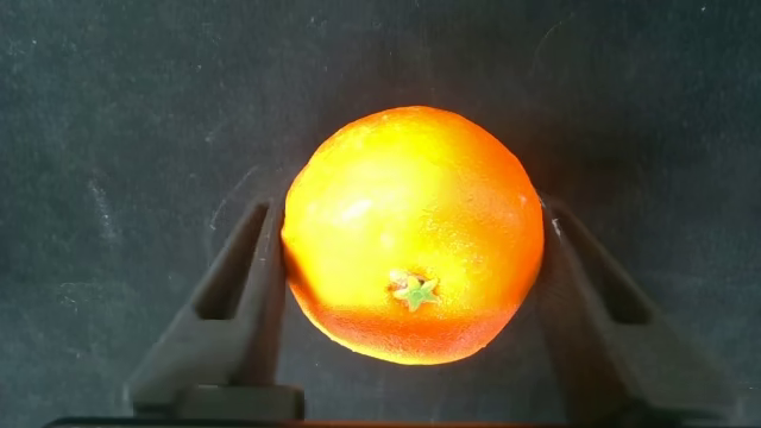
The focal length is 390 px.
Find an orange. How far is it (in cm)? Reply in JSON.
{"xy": [413, 235], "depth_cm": 8.7}
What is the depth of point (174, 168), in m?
0.135
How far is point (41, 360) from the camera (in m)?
0.186
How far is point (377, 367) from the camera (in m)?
0.173
